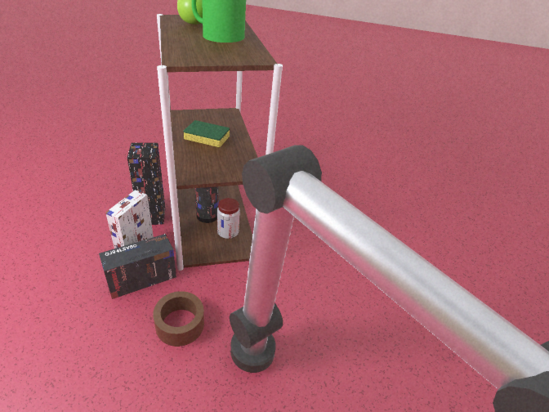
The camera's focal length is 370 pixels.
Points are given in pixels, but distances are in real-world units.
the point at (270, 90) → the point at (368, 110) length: 0.495 meters.
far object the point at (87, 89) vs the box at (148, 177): The point at (87, 89).
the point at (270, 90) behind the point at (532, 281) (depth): 0.870 meters.
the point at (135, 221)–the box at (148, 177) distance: 0.138 meters.
